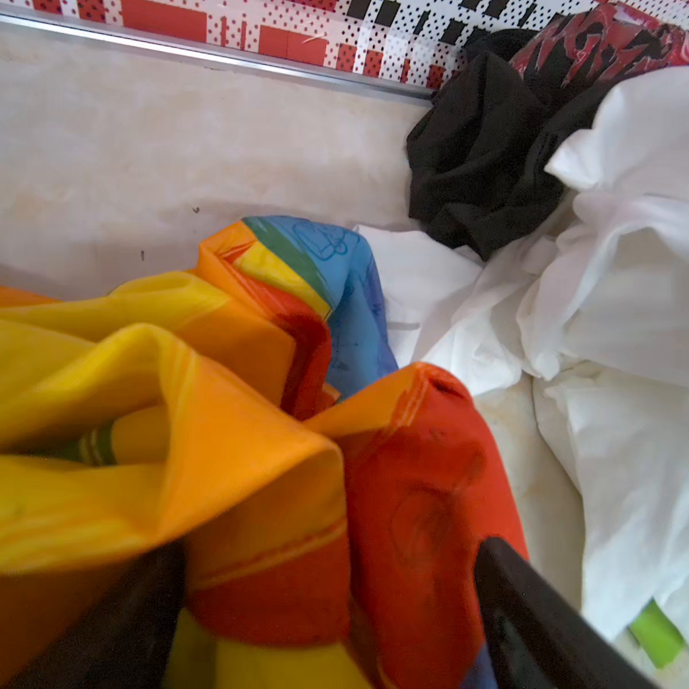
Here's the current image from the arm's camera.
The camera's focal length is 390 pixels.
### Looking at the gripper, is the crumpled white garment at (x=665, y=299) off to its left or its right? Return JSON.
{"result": "right"}

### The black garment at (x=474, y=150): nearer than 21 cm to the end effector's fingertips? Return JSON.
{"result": false}

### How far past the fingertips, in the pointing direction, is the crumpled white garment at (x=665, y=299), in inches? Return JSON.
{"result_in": 4.8}

